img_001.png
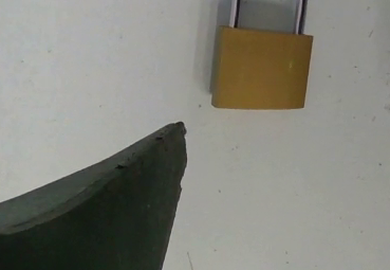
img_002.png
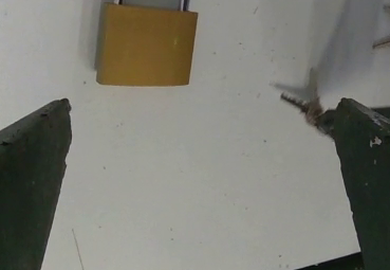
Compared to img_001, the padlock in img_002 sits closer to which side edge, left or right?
left
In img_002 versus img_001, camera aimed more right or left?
right
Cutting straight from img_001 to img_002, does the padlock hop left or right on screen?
left
